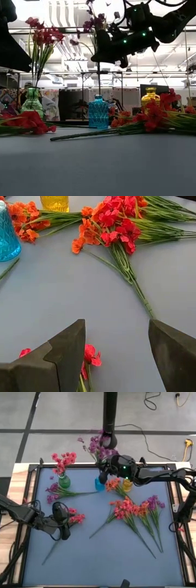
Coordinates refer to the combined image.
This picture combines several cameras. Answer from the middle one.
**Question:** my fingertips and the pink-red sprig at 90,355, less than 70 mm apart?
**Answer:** no

